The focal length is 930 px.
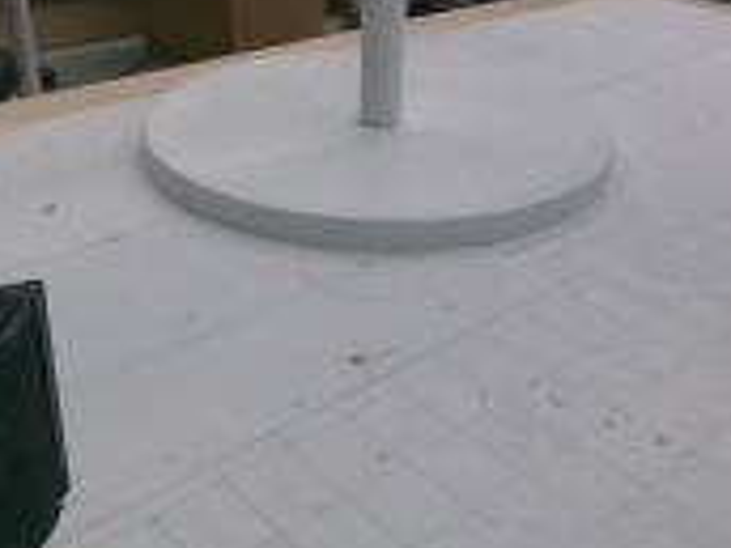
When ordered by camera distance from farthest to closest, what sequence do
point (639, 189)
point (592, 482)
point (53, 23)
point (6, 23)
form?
point (53, 23), point (6, 23), point (639, 189), point (592, 482)

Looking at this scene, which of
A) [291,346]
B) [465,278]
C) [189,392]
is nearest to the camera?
[189,392]

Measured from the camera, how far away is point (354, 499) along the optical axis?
227mm

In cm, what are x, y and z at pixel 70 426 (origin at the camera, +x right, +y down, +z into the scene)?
(-7.8, 4.1, 24.9)

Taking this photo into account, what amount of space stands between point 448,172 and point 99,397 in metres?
0.173

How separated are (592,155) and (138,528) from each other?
0.847 feet

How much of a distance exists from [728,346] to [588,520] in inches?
3.88

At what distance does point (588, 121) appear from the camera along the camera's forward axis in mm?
430

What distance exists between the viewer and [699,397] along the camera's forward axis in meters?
0.265

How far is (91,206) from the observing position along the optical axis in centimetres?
36.8

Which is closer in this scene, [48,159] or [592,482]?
[592,482]

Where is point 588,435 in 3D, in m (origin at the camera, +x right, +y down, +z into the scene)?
(0.061, 0.044, 0.249)

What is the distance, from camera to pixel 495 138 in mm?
410

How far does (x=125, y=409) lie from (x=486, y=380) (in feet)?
0.336

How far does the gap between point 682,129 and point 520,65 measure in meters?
0.121

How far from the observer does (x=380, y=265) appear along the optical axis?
1.086ft

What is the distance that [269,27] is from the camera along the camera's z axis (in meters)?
2.315

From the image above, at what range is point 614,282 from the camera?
322 millimetres

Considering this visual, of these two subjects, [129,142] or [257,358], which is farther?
[129,142]

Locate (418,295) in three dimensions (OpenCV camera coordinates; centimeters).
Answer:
(1.8, 0.7, 31.2)

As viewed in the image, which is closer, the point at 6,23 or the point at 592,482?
the point at 592,482

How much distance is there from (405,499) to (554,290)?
4.61 inches

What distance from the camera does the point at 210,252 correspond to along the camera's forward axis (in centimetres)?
33.5
